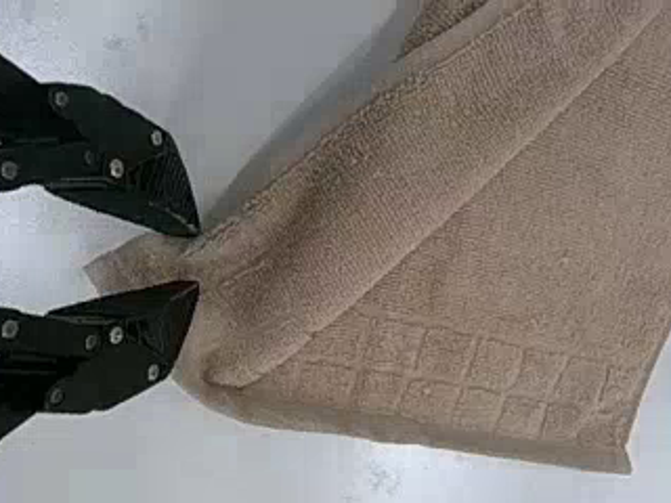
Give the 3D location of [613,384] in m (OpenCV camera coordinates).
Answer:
(0.164, 0.079, 0.261)

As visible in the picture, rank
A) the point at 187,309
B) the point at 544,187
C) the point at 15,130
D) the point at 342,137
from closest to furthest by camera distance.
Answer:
1. the point at 15,130
2. the point at 187,309
3. the point at 342,137
4. the point at 544,187

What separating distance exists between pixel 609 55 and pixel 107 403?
0.237 metres

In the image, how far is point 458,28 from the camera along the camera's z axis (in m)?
0.186

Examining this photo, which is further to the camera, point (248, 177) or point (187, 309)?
point (248, 177)

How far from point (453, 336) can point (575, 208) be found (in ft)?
0.291

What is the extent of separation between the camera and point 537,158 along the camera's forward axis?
21.4 cm

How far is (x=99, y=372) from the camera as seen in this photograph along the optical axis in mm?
132

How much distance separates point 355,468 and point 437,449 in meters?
0.048

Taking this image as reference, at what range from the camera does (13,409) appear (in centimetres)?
11.3

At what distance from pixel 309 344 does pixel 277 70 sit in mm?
125

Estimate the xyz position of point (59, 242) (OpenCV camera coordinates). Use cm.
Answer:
(-11.6, -0.4, 19.4)

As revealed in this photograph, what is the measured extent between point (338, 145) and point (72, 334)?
0.121m

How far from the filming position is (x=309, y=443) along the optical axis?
0.245 m

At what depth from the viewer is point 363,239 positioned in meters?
0.201

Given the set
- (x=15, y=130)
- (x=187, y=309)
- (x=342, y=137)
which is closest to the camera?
(x=15, y=130)

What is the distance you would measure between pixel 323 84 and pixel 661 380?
0.266 metres

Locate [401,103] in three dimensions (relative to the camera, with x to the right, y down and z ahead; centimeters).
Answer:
(2.8, -6.3, 19.3)

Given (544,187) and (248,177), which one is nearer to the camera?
(248,177)

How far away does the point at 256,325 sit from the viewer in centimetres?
21.0

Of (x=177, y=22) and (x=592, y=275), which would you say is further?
(x=592, y=275)

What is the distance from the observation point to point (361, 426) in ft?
0.766

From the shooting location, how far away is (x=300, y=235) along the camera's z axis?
0.203m
